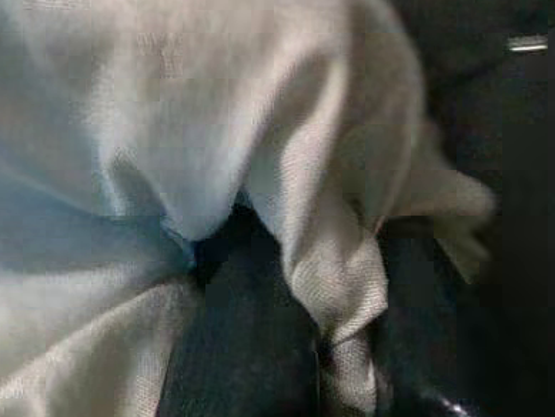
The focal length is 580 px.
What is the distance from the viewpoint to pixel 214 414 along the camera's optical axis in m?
0.059

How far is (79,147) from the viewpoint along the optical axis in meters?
0.079

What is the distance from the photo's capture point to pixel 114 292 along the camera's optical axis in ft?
0.285

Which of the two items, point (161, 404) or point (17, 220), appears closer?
point (161, 404)

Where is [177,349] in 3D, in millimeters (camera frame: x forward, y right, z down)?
(66, -11, 16)

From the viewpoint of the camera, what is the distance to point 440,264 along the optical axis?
7.2cm

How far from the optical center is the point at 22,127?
0.255ft

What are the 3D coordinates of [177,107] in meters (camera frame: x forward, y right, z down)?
(0.070, -0.012, -0.012)

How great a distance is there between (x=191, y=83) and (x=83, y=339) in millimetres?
38

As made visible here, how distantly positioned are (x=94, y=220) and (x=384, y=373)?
0.157 feet

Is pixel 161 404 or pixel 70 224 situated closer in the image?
pixel 161 404

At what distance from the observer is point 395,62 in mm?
76

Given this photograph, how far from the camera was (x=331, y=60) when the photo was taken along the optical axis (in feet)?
0.224

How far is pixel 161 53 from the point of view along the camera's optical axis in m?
0.069

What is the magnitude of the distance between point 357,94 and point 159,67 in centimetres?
2.4

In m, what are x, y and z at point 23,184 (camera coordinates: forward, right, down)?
(0.084, -0.037, -0.003)

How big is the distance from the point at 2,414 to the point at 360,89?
6.2 cm

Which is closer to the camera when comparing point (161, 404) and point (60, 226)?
point (161, 404)

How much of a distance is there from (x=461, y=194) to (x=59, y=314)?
6.3 cm

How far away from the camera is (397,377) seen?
62 mm
